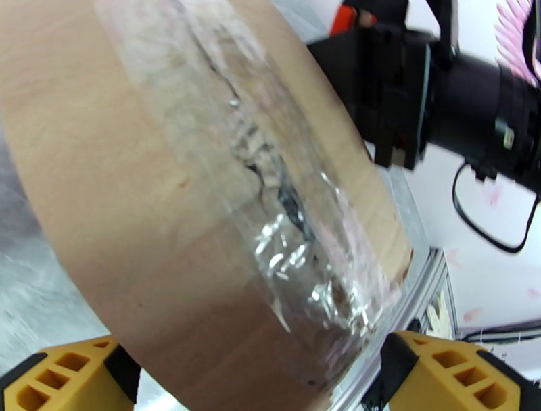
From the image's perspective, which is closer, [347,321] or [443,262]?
[347,321]

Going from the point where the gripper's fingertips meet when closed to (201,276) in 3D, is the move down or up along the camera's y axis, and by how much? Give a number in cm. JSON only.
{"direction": "up", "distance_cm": 3.1}

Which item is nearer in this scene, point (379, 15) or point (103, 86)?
point (103, 86)

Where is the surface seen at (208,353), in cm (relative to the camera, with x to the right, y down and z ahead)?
(-1.6, 4.0, 7.2)

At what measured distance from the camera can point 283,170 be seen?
0.096 metres

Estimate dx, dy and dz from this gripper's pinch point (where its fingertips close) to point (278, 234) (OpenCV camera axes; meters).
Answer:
(0.002, -0.041, 0.000)

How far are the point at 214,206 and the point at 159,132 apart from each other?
0.026m

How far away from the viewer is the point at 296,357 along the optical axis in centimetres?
8.9

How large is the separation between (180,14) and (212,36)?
0.015 metres

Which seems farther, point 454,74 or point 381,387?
point 381,387

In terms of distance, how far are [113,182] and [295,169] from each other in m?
0.062

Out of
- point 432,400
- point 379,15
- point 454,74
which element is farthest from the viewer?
point 379,15

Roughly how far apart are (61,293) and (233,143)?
0.192 meters

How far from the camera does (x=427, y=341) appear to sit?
0.075m

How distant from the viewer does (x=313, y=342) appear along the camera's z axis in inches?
3.71

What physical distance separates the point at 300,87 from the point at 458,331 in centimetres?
82.9

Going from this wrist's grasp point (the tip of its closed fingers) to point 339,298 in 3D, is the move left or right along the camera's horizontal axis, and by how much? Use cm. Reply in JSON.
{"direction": "right", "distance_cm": 2.6}

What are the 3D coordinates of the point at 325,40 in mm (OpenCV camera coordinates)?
(29, -80, 112)

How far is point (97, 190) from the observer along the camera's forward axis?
0.197 ft

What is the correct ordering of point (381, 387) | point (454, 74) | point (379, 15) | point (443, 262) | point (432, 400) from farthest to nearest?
point (443, 262) > point (381, 387) > point (379, 15) > point (454, 74) > point (432, 400)

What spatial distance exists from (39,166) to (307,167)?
0.288 ft

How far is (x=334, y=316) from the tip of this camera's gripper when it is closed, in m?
0.028

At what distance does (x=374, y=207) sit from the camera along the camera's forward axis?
0.428 ft

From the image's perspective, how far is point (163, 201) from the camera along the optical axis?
0.070 metres

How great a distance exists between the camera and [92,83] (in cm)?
6.0

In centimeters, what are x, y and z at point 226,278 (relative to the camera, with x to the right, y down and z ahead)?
(-1.1, 1.9, 7.8)

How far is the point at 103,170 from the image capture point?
61mm
